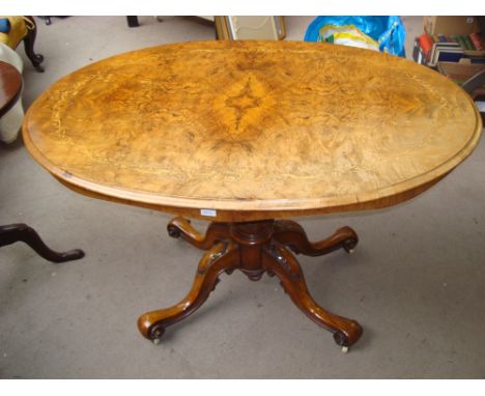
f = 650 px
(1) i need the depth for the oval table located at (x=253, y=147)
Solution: 183 centimeters
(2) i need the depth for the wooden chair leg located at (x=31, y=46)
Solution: 369 centimeters
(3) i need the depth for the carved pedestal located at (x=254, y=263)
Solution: 224 centimeters
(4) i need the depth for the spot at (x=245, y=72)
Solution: 214 centimeters
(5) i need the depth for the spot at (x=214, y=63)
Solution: 218 centimeters
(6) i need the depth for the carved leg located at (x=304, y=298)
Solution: 223 centimeters
